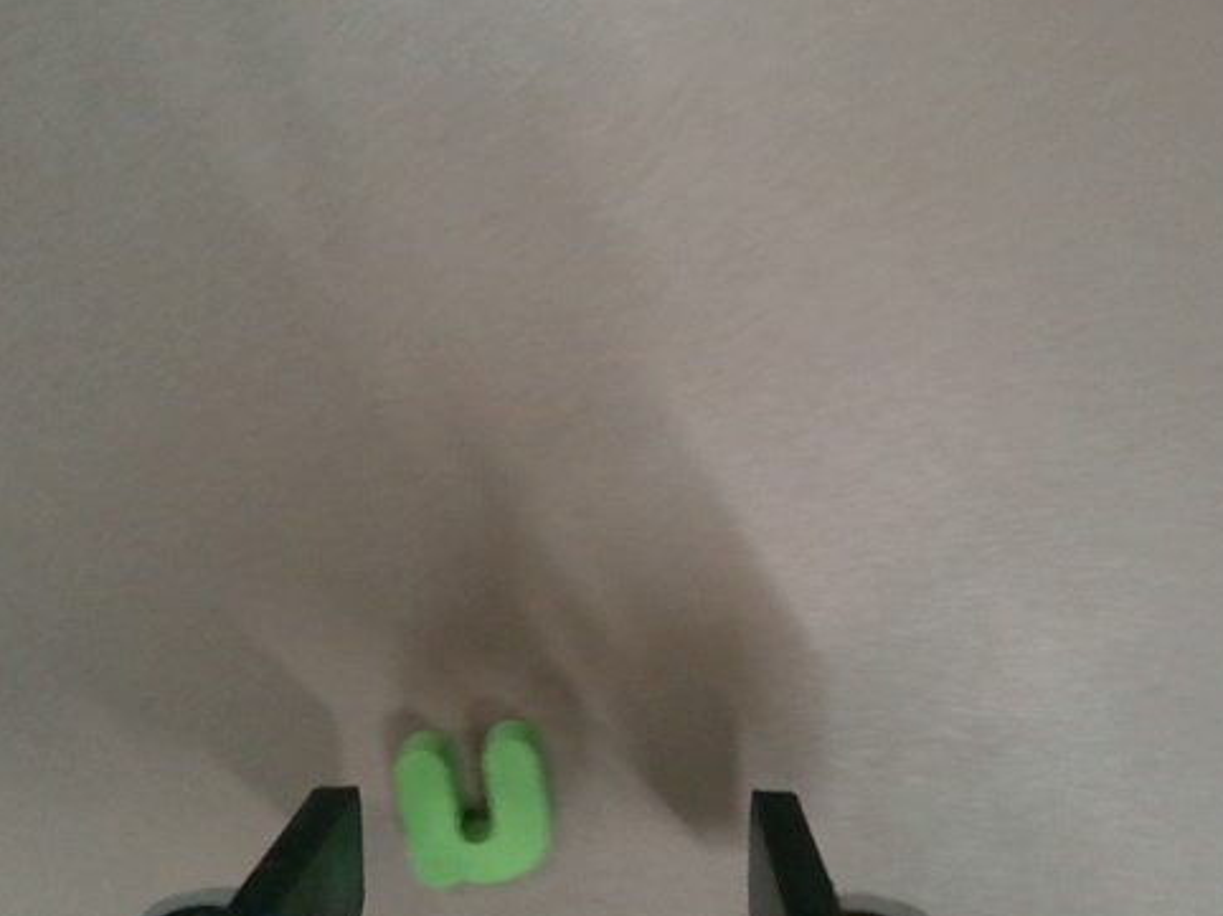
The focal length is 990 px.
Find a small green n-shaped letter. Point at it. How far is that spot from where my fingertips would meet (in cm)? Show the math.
Where the fingertips would meet: at (552, 869), depth: about 16.4 cm
Small green n-shaped letter: at (496, 843), depth: about 15.2 cm
Ahead = object depth - fingertip depth = 15.2 - 16.4 = -1.2 cm
Right of the fingertips: about -0.8 cm
Down from the fingertips: about -0.9 cm
Straight-line distance = sqrt(ahead^2 + right^2 + down^2) = sqrt((-1.2)^2 + (-0.8)^2 + (-0.9)^2) = 1.7 cm
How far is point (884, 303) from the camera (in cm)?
14.8
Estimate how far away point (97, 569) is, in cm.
15.4
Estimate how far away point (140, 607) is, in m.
0.15
